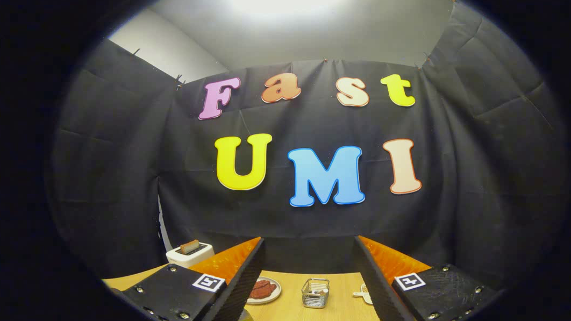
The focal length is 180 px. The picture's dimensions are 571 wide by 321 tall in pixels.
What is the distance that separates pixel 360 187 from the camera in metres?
0.69

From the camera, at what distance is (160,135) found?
3.385ft

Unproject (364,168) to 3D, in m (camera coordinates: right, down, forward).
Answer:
(0.341, 0.037, 0.706)

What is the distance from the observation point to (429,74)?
2.241ft

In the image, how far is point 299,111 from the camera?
0.84 m

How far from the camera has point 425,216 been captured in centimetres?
57.5

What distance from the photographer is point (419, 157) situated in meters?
0.65

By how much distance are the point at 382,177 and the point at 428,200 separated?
0.27 meters

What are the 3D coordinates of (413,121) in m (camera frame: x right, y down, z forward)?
(0.633, -0.243, 0.701)

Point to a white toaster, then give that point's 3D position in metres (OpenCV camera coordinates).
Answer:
[190,253], at (-0.380, 0.393, 0.512)

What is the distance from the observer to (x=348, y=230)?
2.155 ft

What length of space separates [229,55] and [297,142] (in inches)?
104.37

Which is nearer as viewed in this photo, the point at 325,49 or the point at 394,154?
the point at 394,154

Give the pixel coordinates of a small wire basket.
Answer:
(315, 292)

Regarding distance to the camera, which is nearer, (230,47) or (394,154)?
(394,154)

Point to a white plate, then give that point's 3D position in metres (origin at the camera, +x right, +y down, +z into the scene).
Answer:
(269, 299), at (-0.070, 0.476, 0.367)

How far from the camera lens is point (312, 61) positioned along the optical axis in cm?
95.0

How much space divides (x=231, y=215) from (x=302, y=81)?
89.1 centimetres

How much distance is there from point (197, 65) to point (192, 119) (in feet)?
5.78

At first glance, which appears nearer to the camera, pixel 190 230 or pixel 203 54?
pixel 190 230
